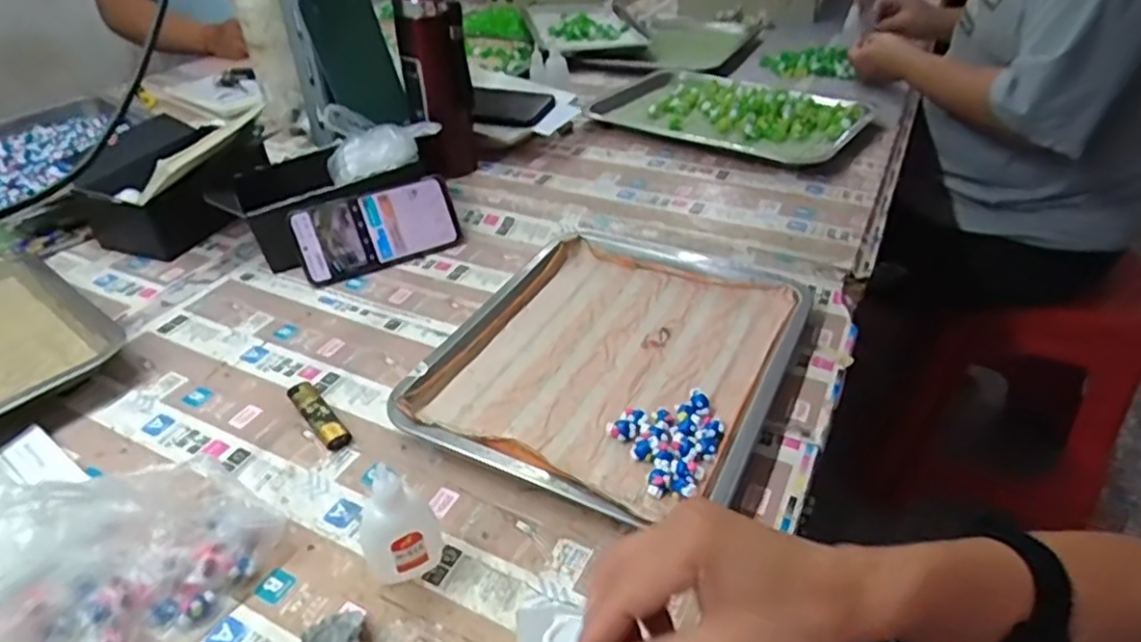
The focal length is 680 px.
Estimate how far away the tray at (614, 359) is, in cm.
57.6
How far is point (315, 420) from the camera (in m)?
0.527
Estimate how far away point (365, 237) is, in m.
0.709
